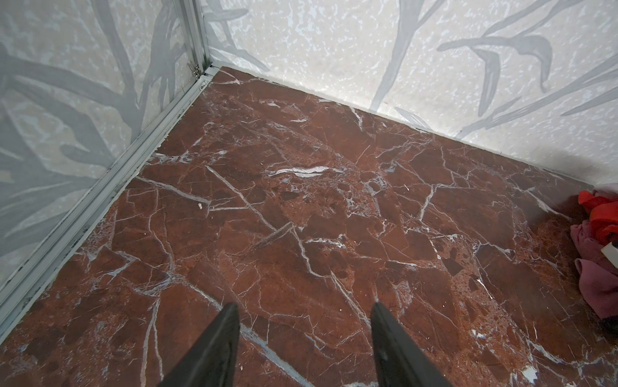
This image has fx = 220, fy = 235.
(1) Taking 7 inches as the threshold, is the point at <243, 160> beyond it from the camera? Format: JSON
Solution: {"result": true}
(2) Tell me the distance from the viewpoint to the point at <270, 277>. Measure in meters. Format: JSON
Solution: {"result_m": 0.262}
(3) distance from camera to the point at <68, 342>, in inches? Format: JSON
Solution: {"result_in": 8.0}
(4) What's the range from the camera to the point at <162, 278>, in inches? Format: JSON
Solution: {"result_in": 9.5}
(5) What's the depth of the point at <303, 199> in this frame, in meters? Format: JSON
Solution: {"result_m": 0.324}
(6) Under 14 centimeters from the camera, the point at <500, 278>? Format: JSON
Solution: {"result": false}
